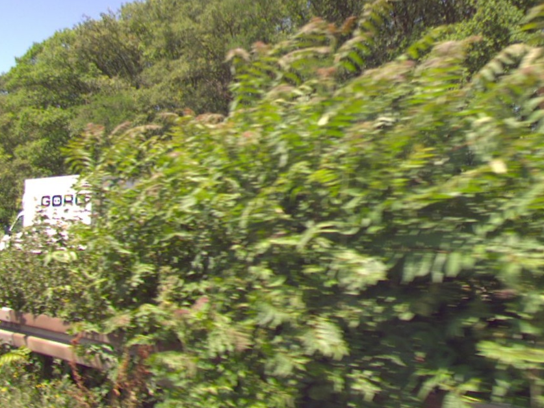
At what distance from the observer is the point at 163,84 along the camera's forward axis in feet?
148

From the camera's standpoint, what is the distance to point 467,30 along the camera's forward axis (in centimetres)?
327

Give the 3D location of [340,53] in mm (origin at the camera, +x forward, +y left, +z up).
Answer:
(3442, -367, 778)

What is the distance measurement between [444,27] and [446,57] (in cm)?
72

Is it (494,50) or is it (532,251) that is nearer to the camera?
(532,251)

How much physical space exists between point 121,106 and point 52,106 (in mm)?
18573

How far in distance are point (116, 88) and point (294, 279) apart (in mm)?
30548

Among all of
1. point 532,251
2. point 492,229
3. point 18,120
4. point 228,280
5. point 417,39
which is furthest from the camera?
point 18,120

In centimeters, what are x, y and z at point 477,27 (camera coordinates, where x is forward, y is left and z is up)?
(323, -103, 86)

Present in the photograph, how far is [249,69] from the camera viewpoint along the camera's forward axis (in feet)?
12.4

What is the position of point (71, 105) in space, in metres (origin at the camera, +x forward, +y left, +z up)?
(58.11, 17.79, 8.50)

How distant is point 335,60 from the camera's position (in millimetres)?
3453

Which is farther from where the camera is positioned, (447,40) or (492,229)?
(447,40)

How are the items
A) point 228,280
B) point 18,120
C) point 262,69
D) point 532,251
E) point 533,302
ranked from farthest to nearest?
1. point 18,120
2. point 228,280
3. point 262,69
4. point 533,302
5. point 532,251

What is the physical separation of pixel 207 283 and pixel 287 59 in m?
17.4

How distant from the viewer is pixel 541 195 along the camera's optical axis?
2540 millimetres

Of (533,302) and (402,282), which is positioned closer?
(533,302)

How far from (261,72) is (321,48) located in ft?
1.65

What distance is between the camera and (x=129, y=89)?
53.1m

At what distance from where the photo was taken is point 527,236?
2688mm

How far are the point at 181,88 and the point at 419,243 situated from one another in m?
46.3

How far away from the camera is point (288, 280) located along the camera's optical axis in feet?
76.3

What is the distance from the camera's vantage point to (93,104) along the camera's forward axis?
52.8 metres
